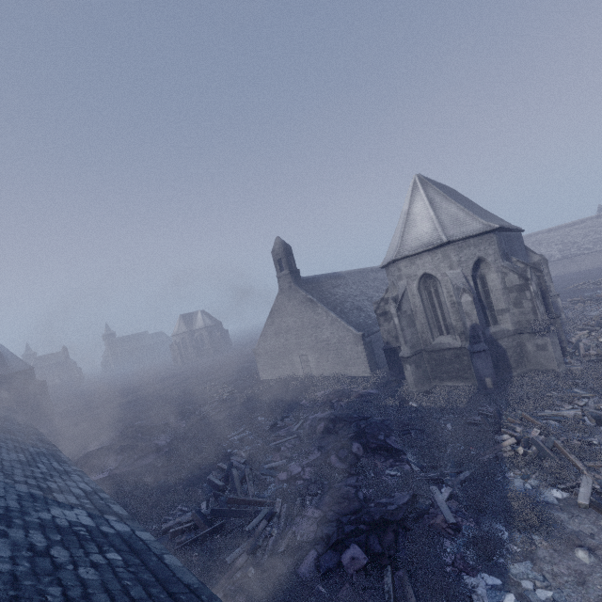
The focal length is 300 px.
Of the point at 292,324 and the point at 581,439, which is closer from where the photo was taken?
the point at 581,439

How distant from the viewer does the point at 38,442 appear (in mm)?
13680

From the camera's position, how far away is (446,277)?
1538 cm

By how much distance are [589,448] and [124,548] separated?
11.6m

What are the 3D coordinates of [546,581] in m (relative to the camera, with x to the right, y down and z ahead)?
(4.68, 5.36, 5.75)

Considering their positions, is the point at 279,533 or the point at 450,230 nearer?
the point at 279,533

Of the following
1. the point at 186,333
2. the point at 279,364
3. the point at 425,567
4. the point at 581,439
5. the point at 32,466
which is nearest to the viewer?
the point at 425,567

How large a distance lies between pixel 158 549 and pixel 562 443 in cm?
1091

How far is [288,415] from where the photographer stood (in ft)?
60.0

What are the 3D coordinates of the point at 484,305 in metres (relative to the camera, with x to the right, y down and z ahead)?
(9.50, 0.22, 15.55)

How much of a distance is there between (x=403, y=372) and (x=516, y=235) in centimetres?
1231

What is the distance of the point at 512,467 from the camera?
868 centimetres

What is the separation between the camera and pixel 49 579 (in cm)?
312

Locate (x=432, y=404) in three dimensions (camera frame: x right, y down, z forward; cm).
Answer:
(610, 483, 1400)

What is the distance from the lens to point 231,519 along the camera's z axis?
991cm

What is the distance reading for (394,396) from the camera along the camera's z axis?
1730 cm

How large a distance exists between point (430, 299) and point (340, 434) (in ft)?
28.0

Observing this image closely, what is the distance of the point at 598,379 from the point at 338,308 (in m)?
16.6

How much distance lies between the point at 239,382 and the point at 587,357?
93.9 ft

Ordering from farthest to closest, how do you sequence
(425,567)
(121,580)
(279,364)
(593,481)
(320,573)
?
1. (279,364)
2. (593,481)
3. (320,573)
4. (425,567)
5. (121,580)

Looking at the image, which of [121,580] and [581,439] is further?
[581,439]

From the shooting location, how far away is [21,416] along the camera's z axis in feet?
93.0

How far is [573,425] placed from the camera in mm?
10102
